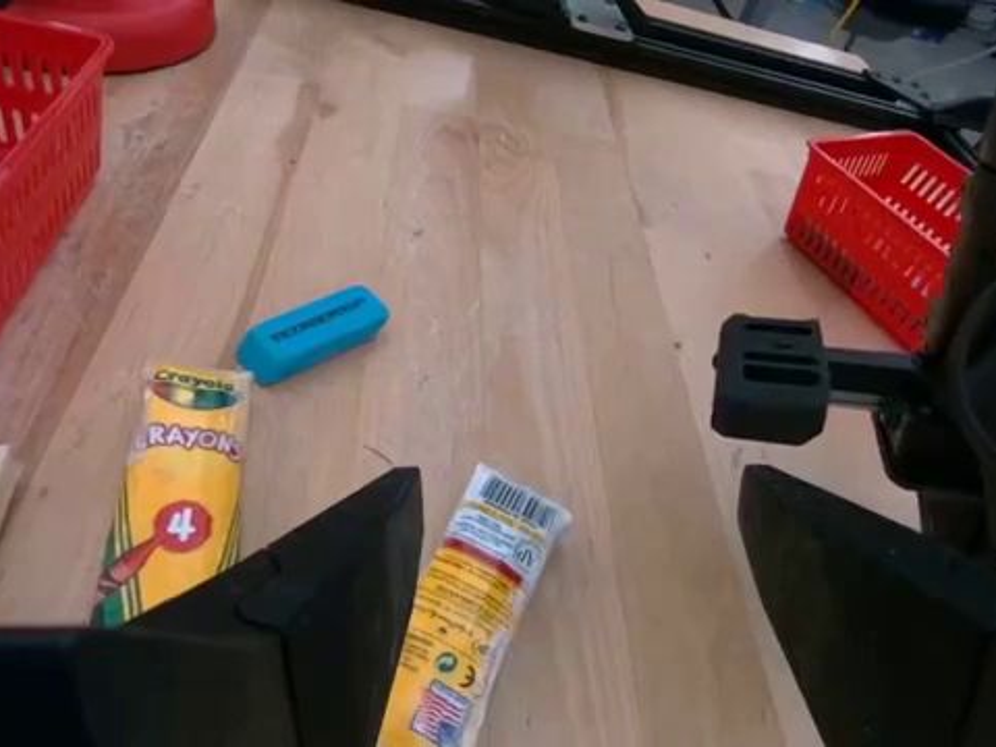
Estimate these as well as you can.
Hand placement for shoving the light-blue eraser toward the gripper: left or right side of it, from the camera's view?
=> left
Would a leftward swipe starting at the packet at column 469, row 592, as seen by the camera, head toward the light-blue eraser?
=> yes
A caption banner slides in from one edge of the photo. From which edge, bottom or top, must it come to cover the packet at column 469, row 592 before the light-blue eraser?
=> bottom
